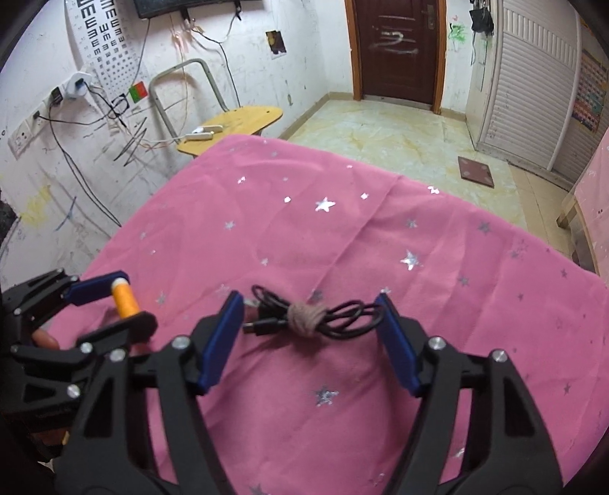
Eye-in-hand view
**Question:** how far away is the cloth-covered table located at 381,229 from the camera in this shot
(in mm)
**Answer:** 154 mm

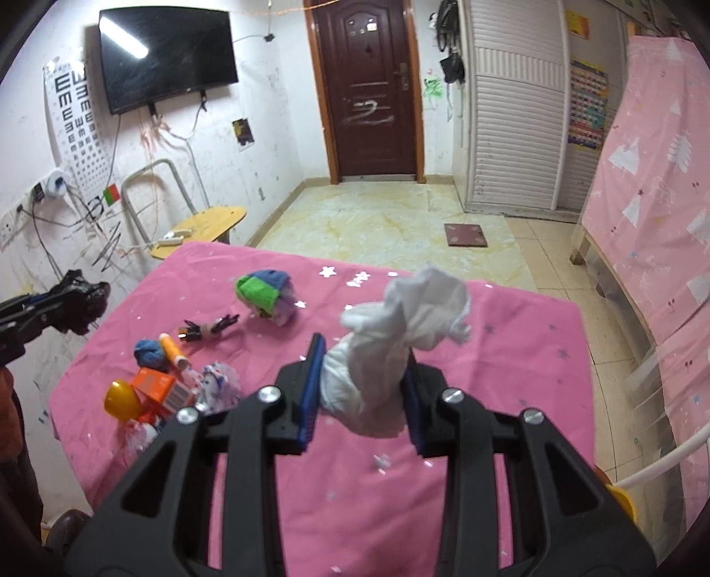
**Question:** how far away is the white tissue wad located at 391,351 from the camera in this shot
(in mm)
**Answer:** 86 mm

